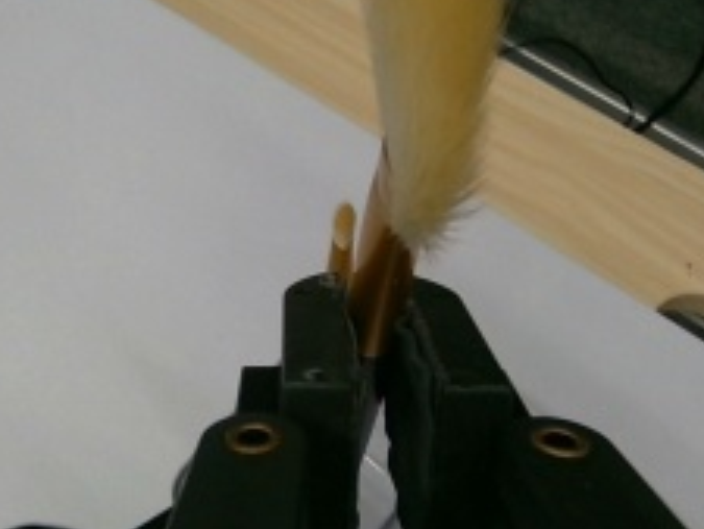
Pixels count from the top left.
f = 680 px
Prompt: Estimate the depth separation of point (639,86) relative to point (561,414). A rough figure will do. Spell it out.
Response: Ninety-eight centimetres.

Prompt: Estimate the depth separation of point (229,61) relative to point (326,392). A rough figure will do. Spell it out.
Response: Twenty-seven centimetres.

Prompt: Estimate the depth separation of point (292,4) relative to point (98,111). A rough figure will do. Spell it out.
Response: Seven centimetres.

Prompt: distance from point (561,414) to point (98,111)? A rough figure will do. Spell it out.
Response: Twenty-five centimetres.

Prompt: Length of the straight line joining point (229,61) and point (326,392)? A rough figure will do. Spell it out.
Response: Thirty centimetres.

